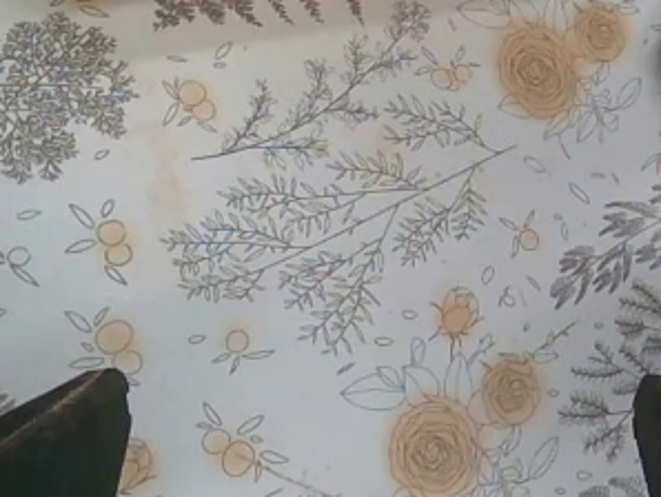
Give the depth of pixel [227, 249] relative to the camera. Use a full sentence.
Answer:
The depth of pixel [227, 249] is 32.5 centimetres.
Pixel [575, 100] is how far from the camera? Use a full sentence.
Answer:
Pixel [575, 100] sits 38.7 centimetres from the camera.
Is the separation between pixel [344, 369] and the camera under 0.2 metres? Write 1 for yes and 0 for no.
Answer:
0
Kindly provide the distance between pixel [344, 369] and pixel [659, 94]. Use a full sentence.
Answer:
Taking depth into account, pixel [344, 369] and pixel [659, 94] are 20.4 centimetres apart.
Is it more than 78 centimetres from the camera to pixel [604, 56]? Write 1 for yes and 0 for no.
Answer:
0
